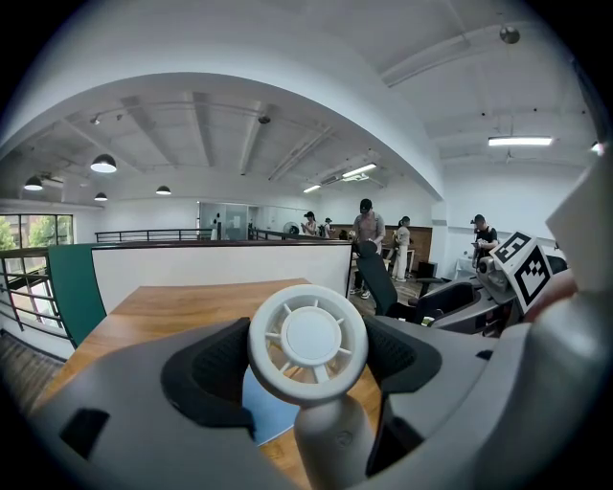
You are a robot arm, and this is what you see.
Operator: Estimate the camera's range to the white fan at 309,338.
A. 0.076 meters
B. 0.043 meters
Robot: A
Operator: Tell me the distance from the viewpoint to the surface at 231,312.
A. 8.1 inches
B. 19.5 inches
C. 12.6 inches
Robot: B
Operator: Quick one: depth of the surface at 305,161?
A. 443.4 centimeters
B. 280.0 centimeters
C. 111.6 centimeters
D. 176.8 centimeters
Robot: A
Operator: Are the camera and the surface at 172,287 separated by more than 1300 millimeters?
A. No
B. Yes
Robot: A
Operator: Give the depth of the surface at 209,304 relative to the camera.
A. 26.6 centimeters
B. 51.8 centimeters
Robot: B
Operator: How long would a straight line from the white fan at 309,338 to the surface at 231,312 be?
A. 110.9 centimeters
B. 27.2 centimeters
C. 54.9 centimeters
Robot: C
